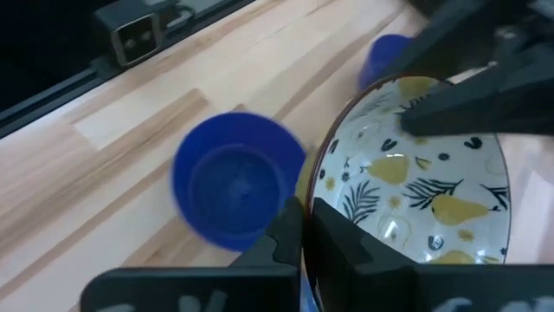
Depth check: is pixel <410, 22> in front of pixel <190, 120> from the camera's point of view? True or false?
false
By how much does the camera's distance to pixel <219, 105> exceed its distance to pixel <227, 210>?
0.038 m
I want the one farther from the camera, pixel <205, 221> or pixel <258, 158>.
pixel <258, 158>
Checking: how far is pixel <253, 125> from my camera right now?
0.260 m
